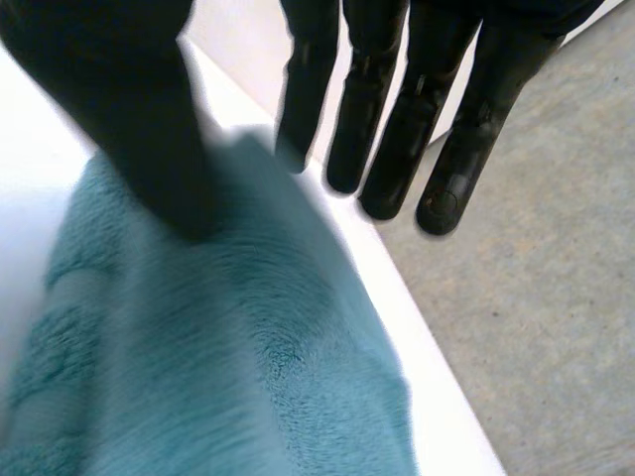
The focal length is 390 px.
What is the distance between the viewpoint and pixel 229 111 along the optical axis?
1.569 feet

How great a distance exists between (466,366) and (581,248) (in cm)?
23.6

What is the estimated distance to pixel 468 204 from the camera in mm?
692

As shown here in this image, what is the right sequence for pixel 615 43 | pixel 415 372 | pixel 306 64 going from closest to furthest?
1. pixel 306 64
2. pixel 415 372
3. pixel 615 43

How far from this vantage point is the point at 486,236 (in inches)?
25.45

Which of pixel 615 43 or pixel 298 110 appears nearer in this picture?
pixel 298 110

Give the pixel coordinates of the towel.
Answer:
(218, 377)

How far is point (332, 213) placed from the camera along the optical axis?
607 millimetres

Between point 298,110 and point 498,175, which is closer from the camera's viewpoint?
point 298,110

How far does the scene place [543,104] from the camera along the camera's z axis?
2.269 ft

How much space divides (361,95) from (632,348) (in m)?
0.532

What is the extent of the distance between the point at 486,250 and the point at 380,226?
216 millimetres

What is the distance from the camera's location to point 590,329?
0.506 m

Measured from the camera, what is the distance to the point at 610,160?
58.2 centimetres

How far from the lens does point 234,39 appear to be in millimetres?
541

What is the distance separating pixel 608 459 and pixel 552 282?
22.1 cm

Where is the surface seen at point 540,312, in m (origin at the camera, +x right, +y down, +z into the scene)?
(0.320, 0.111, 0.549)

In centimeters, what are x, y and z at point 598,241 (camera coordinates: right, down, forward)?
(40.1, 0.9, 54.5)
